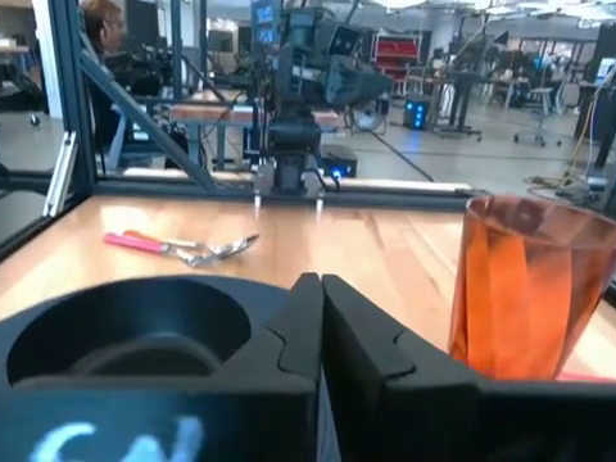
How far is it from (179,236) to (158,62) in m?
1.705

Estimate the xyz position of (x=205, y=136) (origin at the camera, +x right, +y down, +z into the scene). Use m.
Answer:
(-0.469, -0.432, 1.881)

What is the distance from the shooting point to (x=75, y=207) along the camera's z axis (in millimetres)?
658

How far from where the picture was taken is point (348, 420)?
7.8 centimetres

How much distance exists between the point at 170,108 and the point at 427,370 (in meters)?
1.952

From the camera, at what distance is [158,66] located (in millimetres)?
1962

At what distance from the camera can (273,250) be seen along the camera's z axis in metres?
0.562

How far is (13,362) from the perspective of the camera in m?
0.257

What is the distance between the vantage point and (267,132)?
0.688m

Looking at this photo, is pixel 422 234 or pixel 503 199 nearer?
pixel 503 199

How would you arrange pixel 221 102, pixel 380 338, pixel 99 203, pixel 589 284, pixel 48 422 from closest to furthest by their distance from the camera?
pixel 48 422 → pixel 380 338 → pixel 589 284 → pixel 99 203 → pixel 221 102

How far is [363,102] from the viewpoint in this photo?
0.544 meters

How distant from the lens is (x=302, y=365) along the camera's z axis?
62mm

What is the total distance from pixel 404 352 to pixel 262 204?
2.203ft

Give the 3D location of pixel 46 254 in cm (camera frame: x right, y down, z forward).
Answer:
(-32.8, 3.0, 50.0)

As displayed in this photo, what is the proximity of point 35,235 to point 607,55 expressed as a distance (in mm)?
4094

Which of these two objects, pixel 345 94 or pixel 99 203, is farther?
pixel 99 203

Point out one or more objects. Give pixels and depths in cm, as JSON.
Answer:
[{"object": "utensils", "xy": [184, 244], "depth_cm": 55.0}, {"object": "bowl", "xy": [125, 334], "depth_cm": 36.7}]
